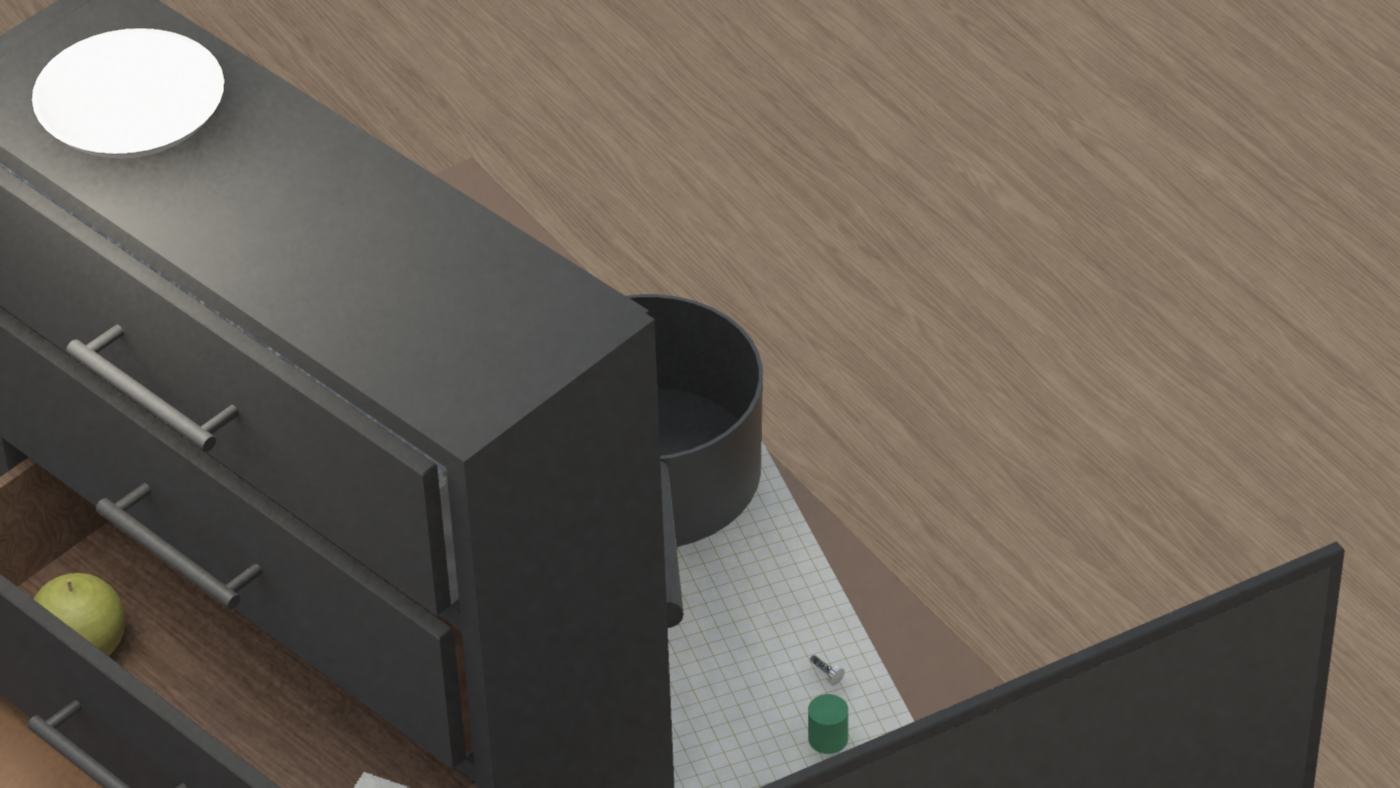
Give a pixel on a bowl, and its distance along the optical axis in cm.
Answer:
(128,92), 257.2 cm

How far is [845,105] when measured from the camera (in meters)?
4.38

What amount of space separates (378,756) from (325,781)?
41 millimetres

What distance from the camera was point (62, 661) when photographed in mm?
2675

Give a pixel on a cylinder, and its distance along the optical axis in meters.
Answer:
(828,723), 2.735 meters

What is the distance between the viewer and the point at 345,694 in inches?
109.38

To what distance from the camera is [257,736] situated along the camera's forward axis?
2753 mm

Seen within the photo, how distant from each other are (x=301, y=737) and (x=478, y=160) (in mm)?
1648

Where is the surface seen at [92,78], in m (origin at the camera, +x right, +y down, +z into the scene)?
(-0.387, -0.201, 2.574)

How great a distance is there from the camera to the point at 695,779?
8.997ft

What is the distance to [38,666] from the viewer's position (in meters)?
2.71

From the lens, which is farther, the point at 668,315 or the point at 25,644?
the point at 668,315

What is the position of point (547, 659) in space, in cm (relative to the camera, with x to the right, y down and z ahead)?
(-9.5, 16.6, 251.6)

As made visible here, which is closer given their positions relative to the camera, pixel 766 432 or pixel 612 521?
pixel 612 521

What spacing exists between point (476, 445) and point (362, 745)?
46.2 centimetres

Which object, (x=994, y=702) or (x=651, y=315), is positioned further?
(x=651, y=315)

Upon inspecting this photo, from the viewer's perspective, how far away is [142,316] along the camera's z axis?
8.218 ft

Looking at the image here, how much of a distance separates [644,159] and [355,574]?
73.50 inches

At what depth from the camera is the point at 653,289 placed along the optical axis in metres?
4.18
